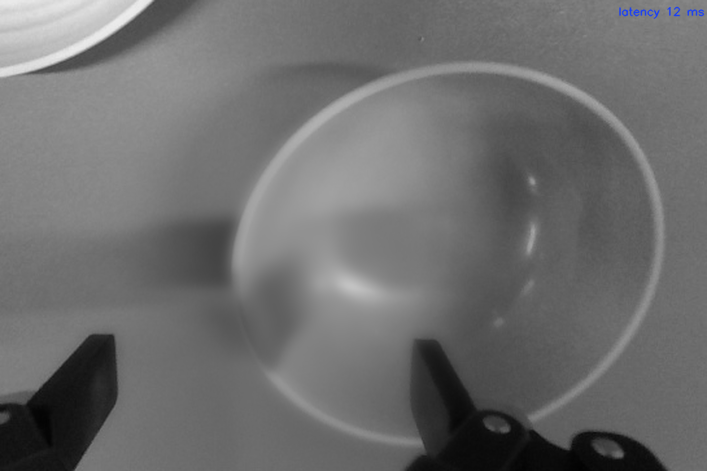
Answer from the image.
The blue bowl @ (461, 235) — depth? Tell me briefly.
Depth: 20.5 centimetres.
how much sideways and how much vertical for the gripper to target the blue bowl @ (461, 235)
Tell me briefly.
7.8 centimetres to the right and 3.4 centimetres up.
